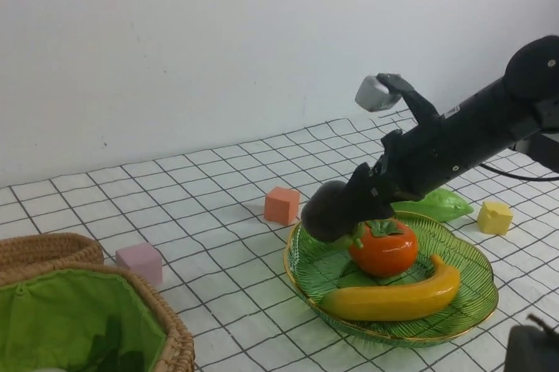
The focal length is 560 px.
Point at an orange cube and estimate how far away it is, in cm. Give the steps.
Position in the image: (281, 206)
Endpoints: (277, 222), (285, 187)
Apparent size = √((285 − 277)² + (222 − 187)²) = 36 px
Real size ≈ 4.8 cm
Depth = focal length × real size ÷ apparent size = 560 × 4.8 ÷ 36 = 74.7 cm
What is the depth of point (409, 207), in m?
0.797
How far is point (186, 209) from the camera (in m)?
0.748
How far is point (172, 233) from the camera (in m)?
0.698
